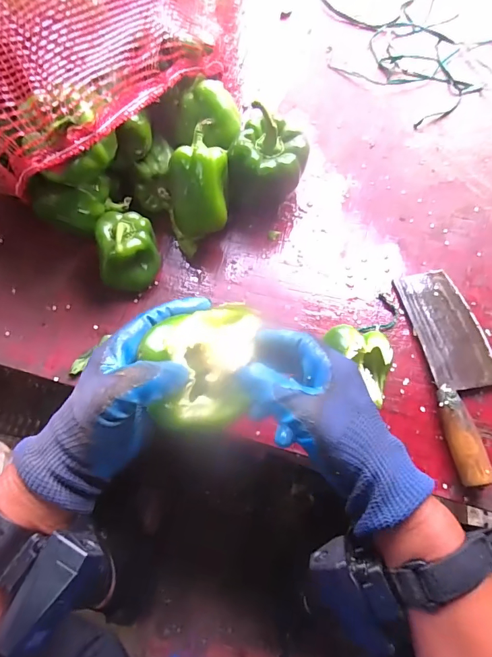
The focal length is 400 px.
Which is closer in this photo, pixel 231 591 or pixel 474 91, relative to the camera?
pixel 474 91

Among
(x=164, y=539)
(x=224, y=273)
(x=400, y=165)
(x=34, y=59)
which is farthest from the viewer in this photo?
(x=164, y=539)

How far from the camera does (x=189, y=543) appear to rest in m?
0.716

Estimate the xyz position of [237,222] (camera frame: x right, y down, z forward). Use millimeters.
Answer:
(-11, -140, 524)

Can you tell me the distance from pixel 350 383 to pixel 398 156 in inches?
16.28

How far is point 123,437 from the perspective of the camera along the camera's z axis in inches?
11.25

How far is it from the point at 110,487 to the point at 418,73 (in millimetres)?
834

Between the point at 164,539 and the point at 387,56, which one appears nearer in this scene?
the point at 387,56

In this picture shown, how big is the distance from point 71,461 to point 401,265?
0.429m

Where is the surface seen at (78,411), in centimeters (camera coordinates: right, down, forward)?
(-11.0, 5.5, 26.2)

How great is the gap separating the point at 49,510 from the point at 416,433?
0.359m

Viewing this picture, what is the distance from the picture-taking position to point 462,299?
487mm

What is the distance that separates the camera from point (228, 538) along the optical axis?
733 mm

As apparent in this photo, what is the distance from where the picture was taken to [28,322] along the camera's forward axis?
465 mm

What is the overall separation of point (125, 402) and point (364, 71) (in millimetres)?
636

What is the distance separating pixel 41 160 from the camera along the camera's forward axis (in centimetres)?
34.7

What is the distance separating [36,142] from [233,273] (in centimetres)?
24.6

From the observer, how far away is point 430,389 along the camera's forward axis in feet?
1.466

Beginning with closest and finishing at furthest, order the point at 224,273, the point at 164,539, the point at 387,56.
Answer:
1. the point at 224,273
2. the point at 387,56
3. the point at 164,539

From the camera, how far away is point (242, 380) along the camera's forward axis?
0.958 feet

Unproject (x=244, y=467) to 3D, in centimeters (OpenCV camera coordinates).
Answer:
(-0.3, 26.6, 76.1)

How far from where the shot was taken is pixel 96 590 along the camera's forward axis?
532 mm

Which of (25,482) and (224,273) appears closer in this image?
(25,482)
